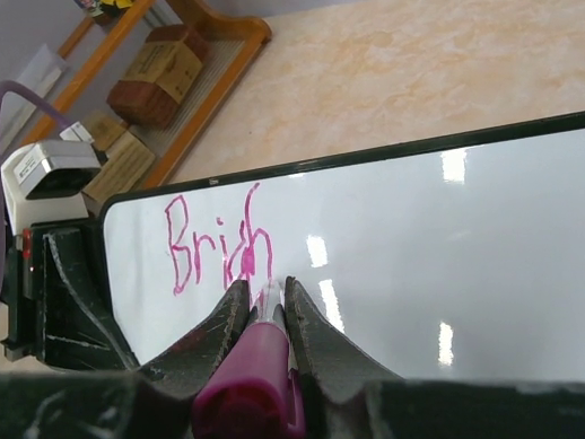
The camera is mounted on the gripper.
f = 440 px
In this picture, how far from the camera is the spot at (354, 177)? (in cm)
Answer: 19.5 cm.
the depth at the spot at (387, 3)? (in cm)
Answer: 56.8 cm.
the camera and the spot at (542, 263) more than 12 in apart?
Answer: No.
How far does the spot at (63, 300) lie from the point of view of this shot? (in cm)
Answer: 30.3 cm.
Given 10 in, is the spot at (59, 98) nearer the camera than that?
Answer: No.
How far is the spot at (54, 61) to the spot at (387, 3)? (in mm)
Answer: 436 mm.
